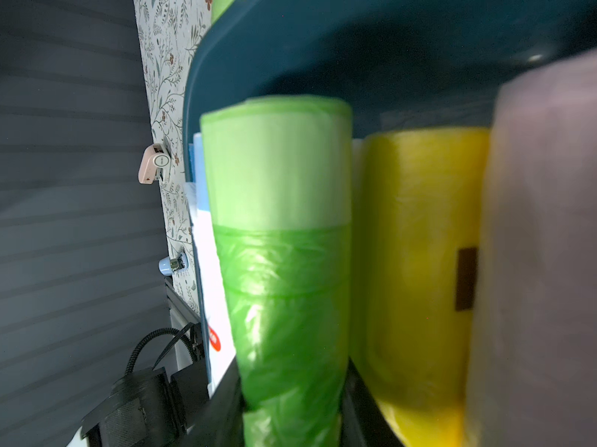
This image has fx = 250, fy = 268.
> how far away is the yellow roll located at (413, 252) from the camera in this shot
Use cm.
7.9 centimeters
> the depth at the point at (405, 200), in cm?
7.9 centimeters
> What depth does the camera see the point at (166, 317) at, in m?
0.606 meters
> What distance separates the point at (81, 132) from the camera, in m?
0.463 meters
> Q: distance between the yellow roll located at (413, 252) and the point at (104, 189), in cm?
59.8 centimeters
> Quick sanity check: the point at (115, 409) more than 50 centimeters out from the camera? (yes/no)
no
